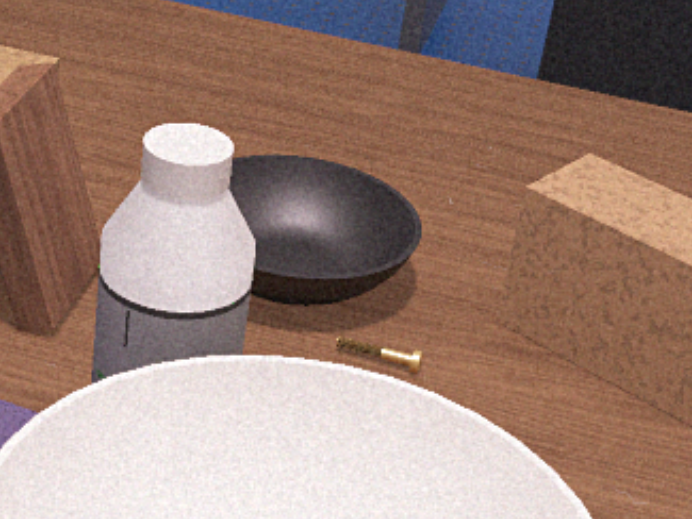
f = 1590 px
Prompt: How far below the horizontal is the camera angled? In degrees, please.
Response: around 31°

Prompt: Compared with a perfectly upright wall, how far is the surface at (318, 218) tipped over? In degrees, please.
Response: around 48°

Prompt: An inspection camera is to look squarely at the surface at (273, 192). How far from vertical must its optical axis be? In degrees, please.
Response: around 53°

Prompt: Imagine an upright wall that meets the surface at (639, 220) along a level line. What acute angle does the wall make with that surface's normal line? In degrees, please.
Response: around 0°

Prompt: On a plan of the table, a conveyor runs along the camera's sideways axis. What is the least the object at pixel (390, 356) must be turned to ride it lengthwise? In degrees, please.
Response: around 15°

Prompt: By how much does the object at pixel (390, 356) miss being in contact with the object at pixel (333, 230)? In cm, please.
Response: around 1.6 cm

